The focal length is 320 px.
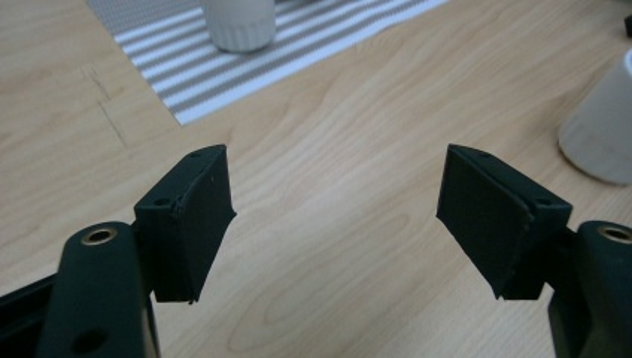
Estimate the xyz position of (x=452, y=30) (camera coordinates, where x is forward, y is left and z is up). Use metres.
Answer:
(0.328, -0.141, 0.151)

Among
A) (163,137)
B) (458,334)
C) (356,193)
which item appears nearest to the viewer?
(458,334)

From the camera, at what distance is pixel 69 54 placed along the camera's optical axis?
0.292 meters

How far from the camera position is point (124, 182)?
0.699 ft

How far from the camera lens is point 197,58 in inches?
11.48

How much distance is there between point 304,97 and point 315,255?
0.443 ft

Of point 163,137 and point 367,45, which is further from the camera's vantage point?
point 367,45

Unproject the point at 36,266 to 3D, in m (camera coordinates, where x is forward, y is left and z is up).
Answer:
(0.180, 0.156, -0.049)

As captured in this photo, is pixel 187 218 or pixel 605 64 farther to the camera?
pixel 605 64

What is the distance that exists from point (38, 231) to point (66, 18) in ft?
0.833

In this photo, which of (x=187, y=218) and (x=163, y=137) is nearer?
(x=187, y=218)

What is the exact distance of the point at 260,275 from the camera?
17.9 centimetres

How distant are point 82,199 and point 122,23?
0.699ft

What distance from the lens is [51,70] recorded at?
279 millimetres

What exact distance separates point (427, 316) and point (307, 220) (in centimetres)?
8.5

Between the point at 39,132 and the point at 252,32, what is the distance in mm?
182

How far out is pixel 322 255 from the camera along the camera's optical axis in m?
0.187

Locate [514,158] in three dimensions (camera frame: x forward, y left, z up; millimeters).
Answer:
(232, -145, 14)

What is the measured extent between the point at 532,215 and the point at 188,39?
12.79 inches

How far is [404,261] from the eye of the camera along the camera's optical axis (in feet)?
0.609

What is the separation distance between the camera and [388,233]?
0.642 ft

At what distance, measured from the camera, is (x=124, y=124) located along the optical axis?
243 mm

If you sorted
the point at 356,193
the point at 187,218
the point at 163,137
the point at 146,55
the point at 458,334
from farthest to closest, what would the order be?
the point at 146,55 → the point at 163,137 → the point at 356,193 → the point at 458,334 → the point at 187,218
